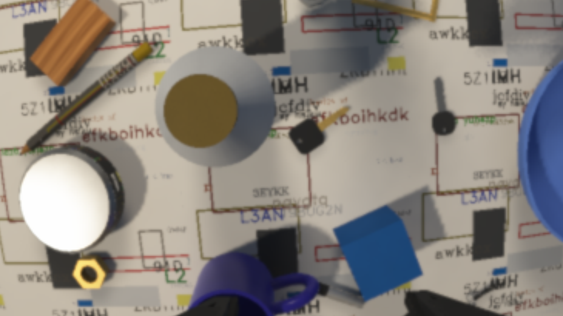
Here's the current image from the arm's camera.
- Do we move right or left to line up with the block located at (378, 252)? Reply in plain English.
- Right, as far as I can tell.
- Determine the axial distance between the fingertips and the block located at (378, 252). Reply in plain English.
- 21.1 cm along the approach axis.
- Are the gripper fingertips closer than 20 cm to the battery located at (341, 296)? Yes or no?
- No.
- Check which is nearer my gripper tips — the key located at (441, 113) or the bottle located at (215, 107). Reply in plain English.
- closer: the bottle
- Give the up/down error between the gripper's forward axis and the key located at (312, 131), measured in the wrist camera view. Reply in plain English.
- Offset is 2.0 cm up.
